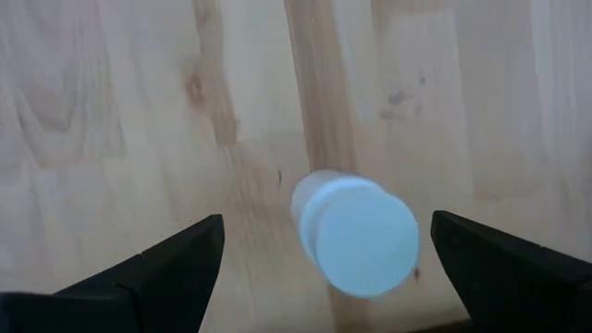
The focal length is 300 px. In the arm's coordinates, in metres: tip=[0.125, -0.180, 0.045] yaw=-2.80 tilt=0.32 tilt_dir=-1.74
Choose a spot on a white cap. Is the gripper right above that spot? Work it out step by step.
White cap: pixel (356, 221)
Where the gripper would land: (326, 222)
Gap right in the image ≈ 0.005 m
Gap up in the image ≈ 0.004 m
Image right, in the arm's axes = (cos(yaw), sin(yaw)) = (cos(-2.80), sin(-2.80)) = (-0.942, -0.335)
Image up, in the arm's axes = (-sin(yaw), cos(yaw)) = (0.335, -0.942)
Move = gap right · image right + gap up · image up = 0.005 · (-0.942, -0.335) + 0.004 · (0.335, -0.942) = (-0.003, -0.005) m
Target = tip + move = (0.125, -0.180) + (-0.003, -0.005) = (0.122, -0.185) m
Distance to move = √((-0.003)² + (-0.005)²) = 0.006 m
Lined up (within 0.02 m)? 0.006 < 0.02, so yes
